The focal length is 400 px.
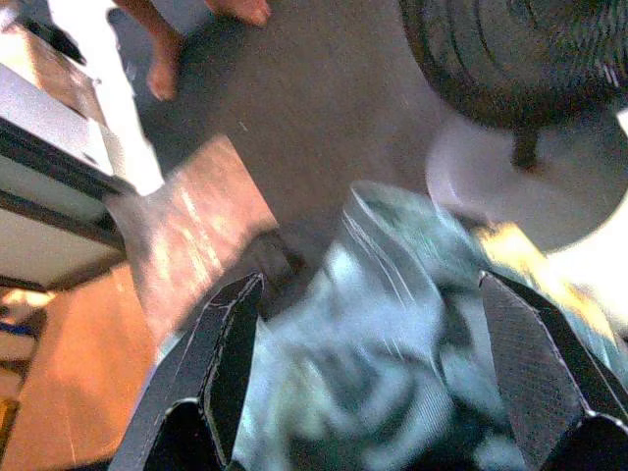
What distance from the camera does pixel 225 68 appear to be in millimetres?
1011

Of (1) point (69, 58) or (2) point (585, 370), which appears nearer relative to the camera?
(2) point (585, 370)

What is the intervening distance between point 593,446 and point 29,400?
3.909 feet

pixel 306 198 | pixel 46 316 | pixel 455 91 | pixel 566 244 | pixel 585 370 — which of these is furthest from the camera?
pixel 46 316

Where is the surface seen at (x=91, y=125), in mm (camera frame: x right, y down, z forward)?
(-562, -274, 998)

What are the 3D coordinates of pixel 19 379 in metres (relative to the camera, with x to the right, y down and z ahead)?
(-0.718, 0.352, 0.965)

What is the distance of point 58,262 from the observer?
0.88 meters

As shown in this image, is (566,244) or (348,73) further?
(348,73)

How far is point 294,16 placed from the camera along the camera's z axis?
0.97 m

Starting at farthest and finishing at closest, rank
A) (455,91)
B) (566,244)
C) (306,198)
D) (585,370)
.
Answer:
(306,198), (566,244), (455,91), (585,370)

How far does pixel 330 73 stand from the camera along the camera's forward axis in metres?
0.88

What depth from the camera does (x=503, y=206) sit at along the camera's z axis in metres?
0.69

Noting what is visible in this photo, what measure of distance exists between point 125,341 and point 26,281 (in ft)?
0.89

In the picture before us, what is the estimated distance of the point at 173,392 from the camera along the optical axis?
68 mm

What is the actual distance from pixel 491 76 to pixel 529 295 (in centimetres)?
29.3

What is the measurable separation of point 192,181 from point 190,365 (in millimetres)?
927

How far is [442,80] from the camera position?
33.0 centimetres

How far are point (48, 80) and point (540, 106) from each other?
43.62 inches

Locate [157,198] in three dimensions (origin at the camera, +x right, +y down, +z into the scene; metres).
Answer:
(-0.385, -0.087, 0.969)

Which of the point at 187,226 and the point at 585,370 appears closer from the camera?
the point at 585,370

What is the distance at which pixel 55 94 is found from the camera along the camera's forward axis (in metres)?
0.98

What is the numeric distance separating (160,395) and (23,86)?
1055mm

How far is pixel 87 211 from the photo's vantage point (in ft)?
2.93
